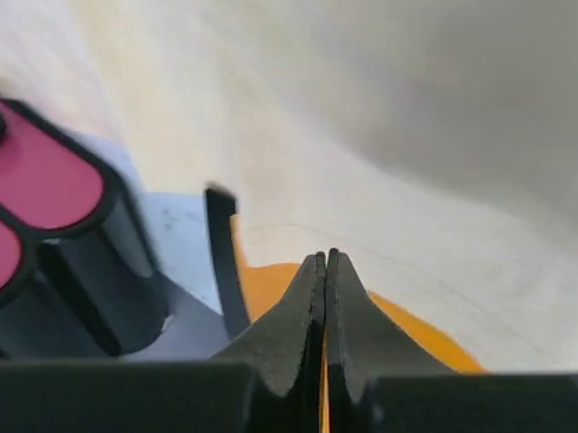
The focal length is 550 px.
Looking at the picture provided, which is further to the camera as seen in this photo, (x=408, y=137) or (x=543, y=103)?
(x=408, y=137)

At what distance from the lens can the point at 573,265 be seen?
0.152 m

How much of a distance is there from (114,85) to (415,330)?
0.182 meters

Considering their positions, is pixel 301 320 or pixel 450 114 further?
pixel 450 114

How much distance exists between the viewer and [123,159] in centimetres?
33.0

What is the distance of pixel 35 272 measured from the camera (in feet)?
1.027

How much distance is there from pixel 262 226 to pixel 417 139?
0.386 ft

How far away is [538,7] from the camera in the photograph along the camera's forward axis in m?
0.107

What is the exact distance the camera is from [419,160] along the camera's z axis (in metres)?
0.163

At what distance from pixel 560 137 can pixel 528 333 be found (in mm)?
91

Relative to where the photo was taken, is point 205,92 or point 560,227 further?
point 205,92

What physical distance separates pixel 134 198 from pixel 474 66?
283 millimetres

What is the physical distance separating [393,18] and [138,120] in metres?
0.175

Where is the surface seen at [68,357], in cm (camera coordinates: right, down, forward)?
(-14.9, 9.5, 38.7)

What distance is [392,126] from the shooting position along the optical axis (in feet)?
0.528

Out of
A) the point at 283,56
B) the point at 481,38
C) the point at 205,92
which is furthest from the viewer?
the point at 205,92

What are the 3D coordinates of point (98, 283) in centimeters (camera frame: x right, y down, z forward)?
(-12.5, 4.4, 37.2)

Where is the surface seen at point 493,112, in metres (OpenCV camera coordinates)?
(0.052, -0.026, 0.133)

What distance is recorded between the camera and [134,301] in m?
0.421

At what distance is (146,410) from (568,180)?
0.129 metres

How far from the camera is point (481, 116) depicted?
0.448ft

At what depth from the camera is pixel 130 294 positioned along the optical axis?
0.413 m

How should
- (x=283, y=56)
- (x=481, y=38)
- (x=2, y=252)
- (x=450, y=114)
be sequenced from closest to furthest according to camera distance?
(x=481, y=38), (x=450, y=114), (x=283, y=56), (x=2, y=252)
